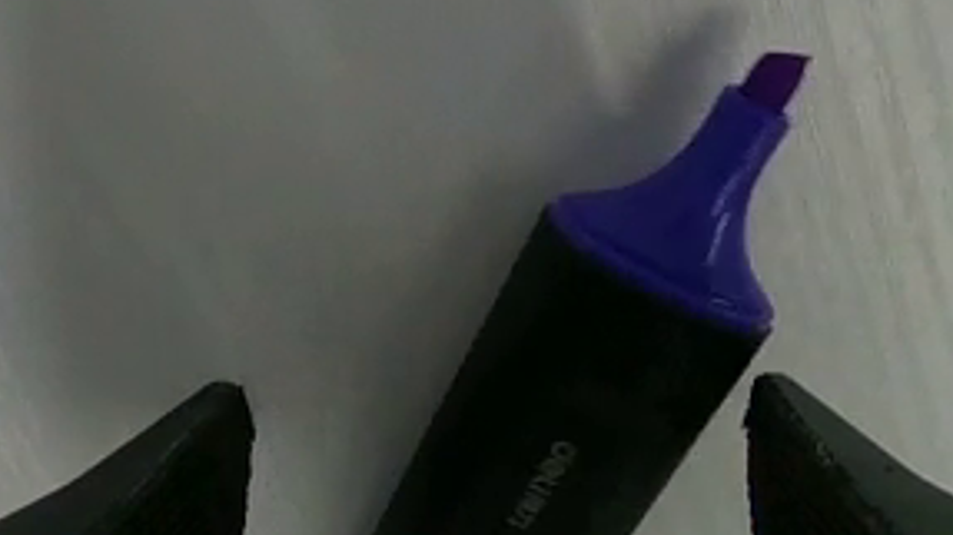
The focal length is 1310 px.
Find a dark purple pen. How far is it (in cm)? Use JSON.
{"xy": [629, 320], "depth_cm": 13.8}
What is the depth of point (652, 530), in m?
0.165
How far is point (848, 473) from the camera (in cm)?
11.2
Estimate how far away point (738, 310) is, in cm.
13.8
